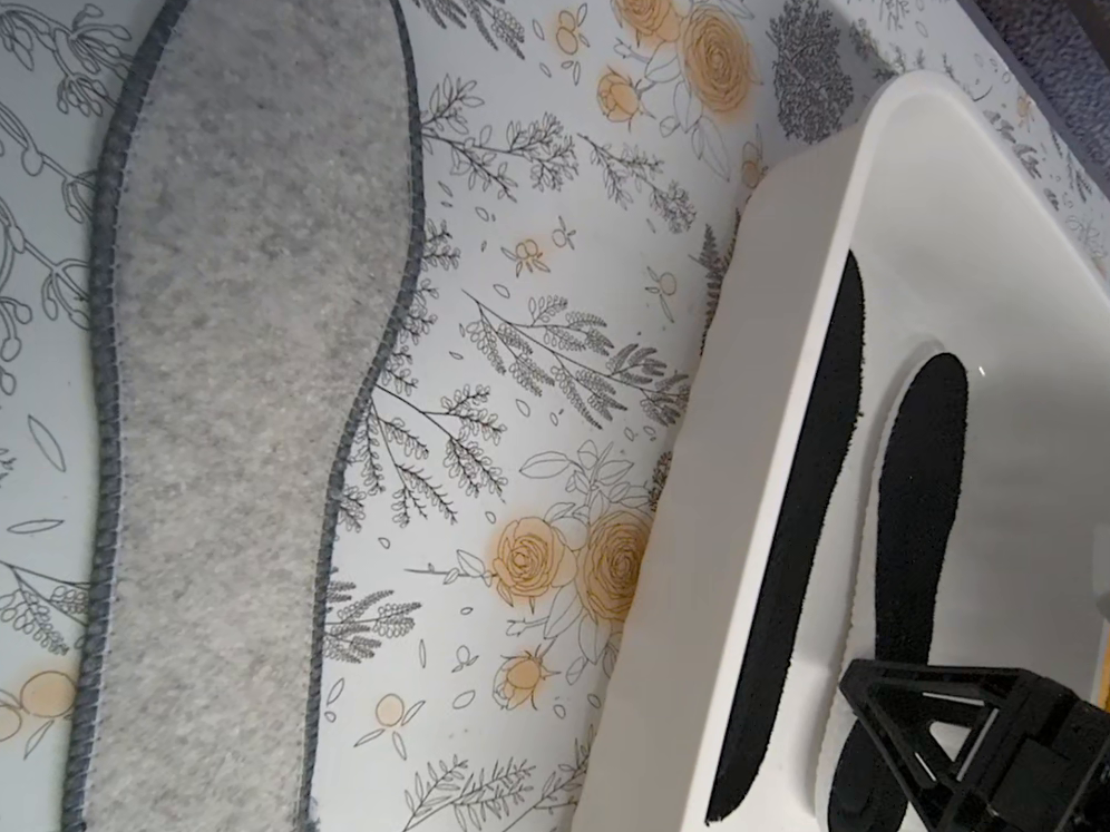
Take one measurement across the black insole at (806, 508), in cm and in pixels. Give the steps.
True span ≈ 21.5 cm
Edge pixels: (726, 815), (862, 295)
Span in pixels = √((862 - 726)² + (815 - 295)²) = 537 px
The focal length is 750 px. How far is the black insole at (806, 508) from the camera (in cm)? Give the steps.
Depth = focal length × true span / span in pixels = 750 × 21.5 / 537 = 30.0 cm
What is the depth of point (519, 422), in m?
0.256
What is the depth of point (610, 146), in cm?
27.4
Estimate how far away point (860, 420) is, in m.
0.348
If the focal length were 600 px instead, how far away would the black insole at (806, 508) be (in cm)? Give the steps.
Depth = focal length × true span / span in pixels = 600 × 21.5 / 537 = 24.0 cm
